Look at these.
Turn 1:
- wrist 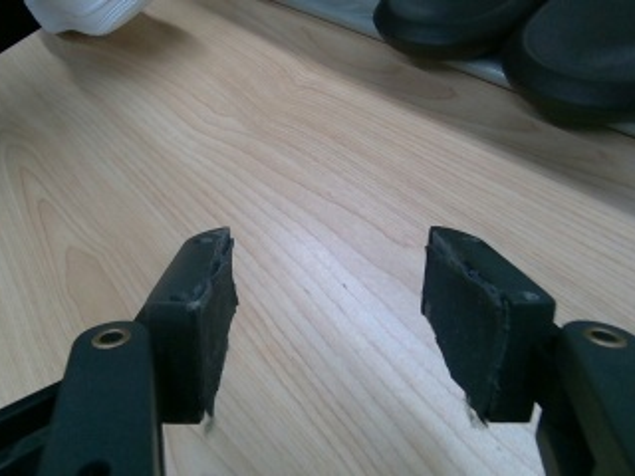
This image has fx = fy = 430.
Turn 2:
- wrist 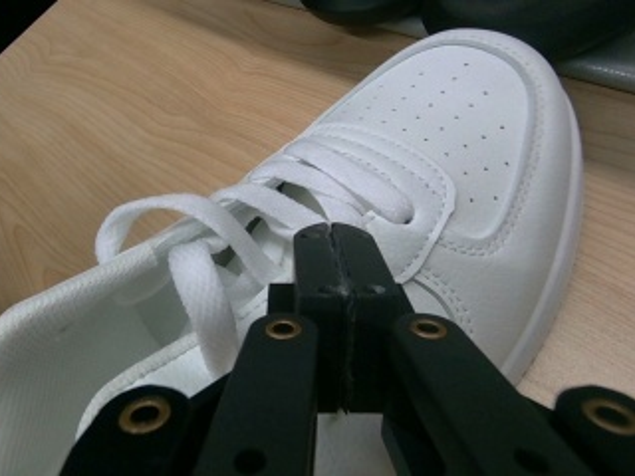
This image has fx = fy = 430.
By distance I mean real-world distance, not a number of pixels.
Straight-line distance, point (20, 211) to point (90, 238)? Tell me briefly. ~8.4 cm
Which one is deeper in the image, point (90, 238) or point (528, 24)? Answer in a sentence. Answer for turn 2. Point (90, 238) is farther.
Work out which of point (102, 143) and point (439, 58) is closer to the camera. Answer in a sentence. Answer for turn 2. Pretty sure it's point (439, 58).
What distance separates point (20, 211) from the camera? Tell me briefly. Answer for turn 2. 29.3 cm.
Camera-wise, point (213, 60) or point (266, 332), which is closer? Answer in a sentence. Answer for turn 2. Point (266, 332) is closer to the camera.
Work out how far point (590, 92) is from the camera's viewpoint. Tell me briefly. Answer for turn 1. 18.6 cm or so.
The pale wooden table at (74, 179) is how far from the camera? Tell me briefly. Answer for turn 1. Close to 28.4 cm.
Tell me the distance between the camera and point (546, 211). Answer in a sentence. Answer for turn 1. Point (546, 211) sits about 19.7 cm away.
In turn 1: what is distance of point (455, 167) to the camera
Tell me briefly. Roughly 22.1 cm from the viewpoint.
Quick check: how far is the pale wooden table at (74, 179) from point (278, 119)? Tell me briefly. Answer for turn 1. 14.6 cm or so.
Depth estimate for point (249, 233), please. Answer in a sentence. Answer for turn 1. I'd say 22.6 cm.
